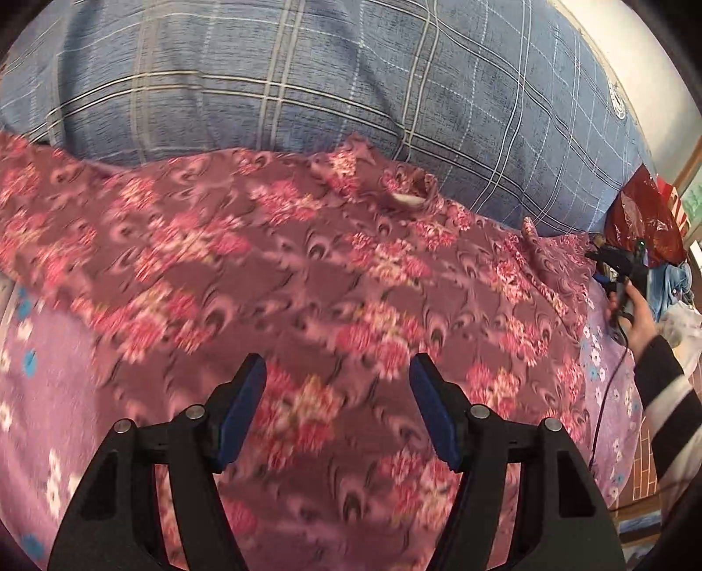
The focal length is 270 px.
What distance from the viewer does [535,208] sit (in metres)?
0.34

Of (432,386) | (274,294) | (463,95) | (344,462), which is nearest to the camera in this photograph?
(432,386)

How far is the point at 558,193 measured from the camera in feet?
1.06

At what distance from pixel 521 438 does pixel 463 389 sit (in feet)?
0.36

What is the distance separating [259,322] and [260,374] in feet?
0.18

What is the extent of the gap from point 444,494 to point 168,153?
372mm

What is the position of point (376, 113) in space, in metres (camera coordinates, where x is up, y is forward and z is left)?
(0.184, 0.236, -0.037)

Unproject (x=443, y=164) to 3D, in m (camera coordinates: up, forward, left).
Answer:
(0.154, 0.288, -0.126)

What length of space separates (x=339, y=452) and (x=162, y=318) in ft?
0.40

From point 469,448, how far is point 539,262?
0.30m

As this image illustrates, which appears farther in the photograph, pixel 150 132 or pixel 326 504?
pixel 150 132

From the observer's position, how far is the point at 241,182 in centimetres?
21.8

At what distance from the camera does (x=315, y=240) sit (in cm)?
20.6

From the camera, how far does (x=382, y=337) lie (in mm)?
171

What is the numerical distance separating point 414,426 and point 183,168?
11.25 inches

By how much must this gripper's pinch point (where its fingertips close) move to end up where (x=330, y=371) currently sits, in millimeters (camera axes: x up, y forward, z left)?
(-11, 18, 5)

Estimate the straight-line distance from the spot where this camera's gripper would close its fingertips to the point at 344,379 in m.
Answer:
0.02

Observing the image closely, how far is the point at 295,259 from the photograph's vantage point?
0.19 metres

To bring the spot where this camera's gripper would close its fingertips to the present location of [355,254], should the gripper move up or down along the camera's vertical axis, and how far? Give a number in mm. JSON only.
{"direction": "up", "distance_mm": 62}

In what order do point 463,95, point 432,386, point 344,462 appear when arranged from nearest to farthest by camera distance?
point 432,386 → point 344,462 → point 463,95

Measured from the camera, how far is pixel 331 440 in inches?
4.93

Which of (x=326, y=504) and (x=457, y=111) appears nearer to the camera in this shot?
(x=326, y=504)

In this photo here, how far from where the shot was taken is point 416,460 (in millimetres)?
130

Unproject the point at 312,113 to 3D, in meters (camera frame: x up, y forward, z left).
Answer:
(0.175, 0.226, 0.028)

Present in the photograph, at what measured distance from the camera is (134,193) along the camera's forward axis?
17.9 centimetres

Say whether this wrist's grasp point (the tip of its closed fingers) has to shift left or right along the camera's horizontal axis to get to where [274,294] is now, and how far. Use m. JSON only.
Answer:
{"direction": "left", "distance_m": 0.042}
